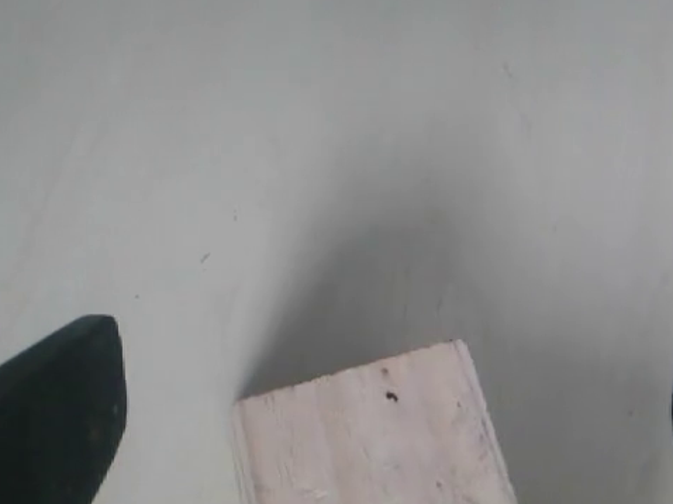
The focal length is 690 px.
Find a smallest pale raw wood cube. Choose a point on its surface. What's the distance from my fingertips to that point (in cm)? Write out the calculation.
Where the fingertips would meet: pixel (396, 358), depth: about 12.0 cm
Smallest pale raw wood cube: pixel (378, 451), depth: about 16.9 cm
Ahead = object depth - fingertip depth = 16.9 - 12.0 = 4.9 cm
Right of the fingertips: about -0.5 cm
Down from the fingertips: about 3.5 cm
Total distance = sqrt(ahead^2 + right^2 + down^2) = sqrt(4.9^2 + (-0.5)^2 + 3.5^2) = 6.0 cm
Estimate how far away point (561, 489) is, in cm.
23.5
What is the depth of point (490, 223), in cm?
26.9
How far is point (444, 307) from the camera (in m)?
0.251
